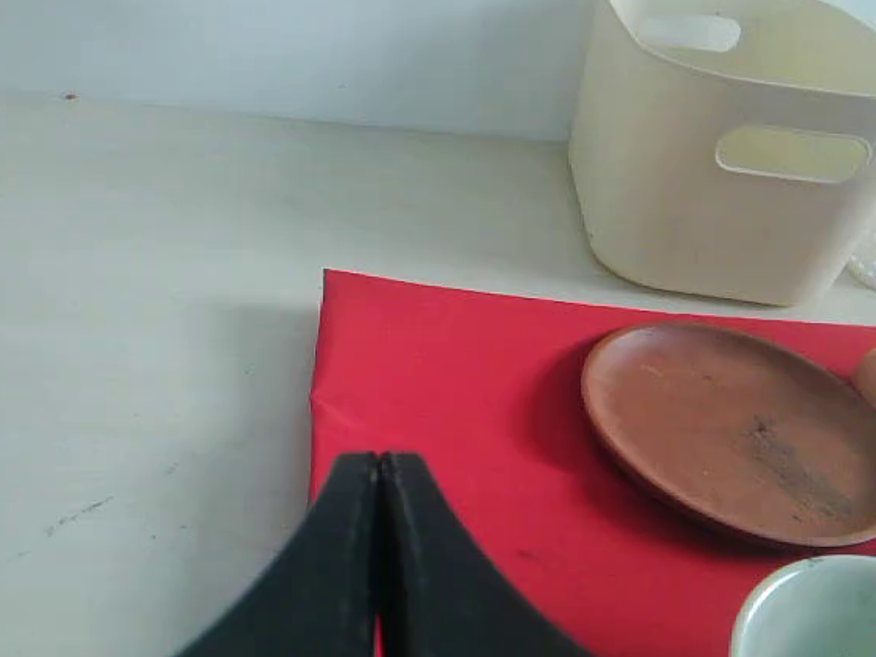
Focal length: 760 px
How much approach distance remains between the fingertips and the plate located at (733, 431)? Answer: Approx. 8.8 inches.
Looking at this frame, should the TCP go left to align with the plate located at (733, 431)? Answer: Nope.
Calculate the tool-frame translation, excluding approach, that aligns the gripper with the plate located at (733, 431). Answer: 6.7 inches to the right, 4.5 inches down.
